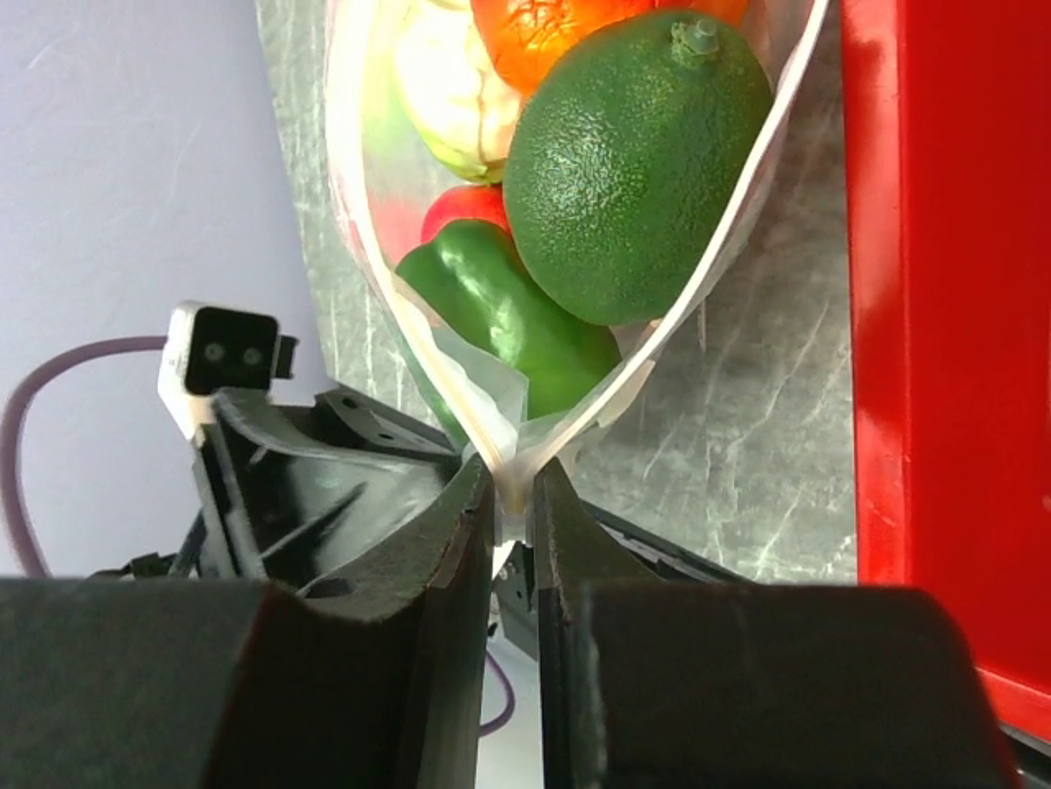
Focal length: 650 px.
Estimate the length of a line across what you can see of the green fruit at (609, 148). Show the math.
Actual size ≈ 5.8 cm
Opposite edges: (526, 107), (724, 206)
Size in pixels = √((724 - 526)² + (206 - 107)²) = 221 px
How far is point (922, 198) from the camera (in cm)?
13.3
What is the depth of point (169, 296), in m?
0.616
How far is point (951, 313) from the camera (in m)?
0.145
